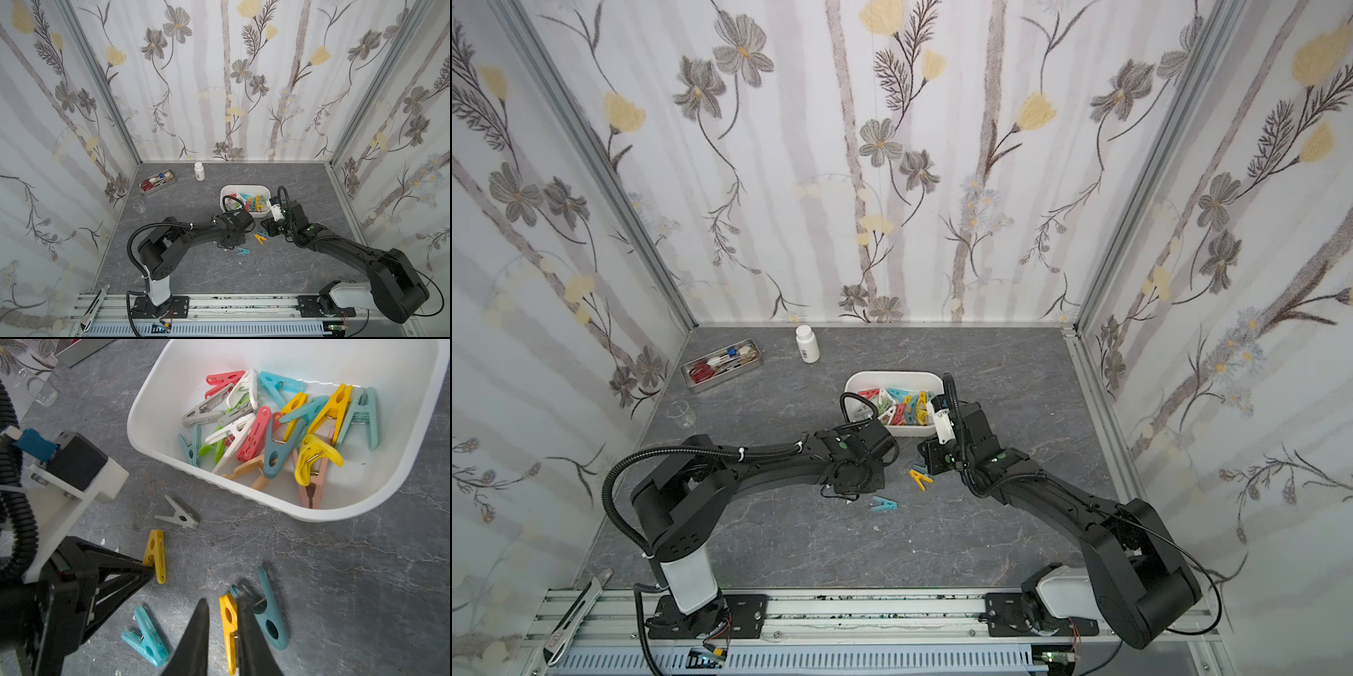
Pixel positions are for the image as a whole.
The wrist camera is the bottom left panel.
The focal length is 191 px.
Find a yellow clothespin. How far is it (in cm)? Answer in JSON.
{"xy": [155, 554], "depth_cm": 21.0}
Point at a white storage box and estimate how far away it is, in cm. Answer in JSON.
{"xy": [325, 514], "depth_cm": 11.2}
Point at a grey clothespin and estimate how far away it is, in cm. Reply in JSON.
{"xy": [178, 516], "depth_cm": 21.4}
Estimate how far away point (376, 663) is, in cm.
13.3
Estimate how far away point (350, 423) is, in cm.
17.9
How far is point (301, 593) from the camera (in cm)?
16.1
